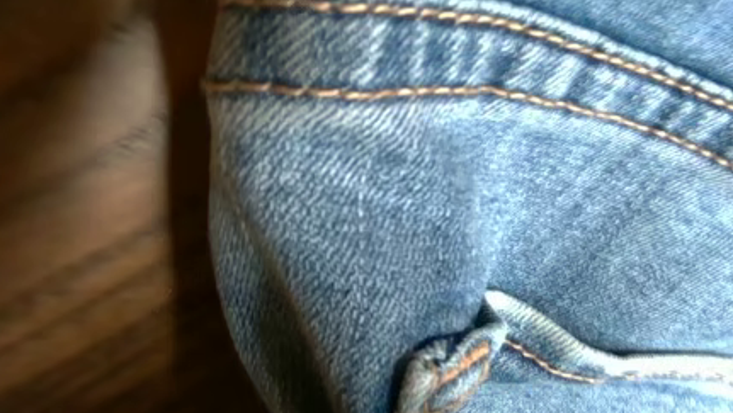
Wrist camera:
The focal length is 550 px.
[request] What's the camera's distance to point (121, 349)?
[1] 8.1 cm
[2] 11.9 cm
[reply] 1
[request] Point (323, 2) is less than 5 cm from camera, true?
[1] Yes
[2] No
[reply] 2
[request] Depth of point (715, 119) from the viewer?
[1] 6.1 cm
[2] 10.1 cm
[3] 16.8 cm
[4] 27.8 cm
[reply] 2
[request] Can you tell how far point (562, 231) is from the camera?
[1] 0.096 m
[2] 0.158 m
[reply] 1
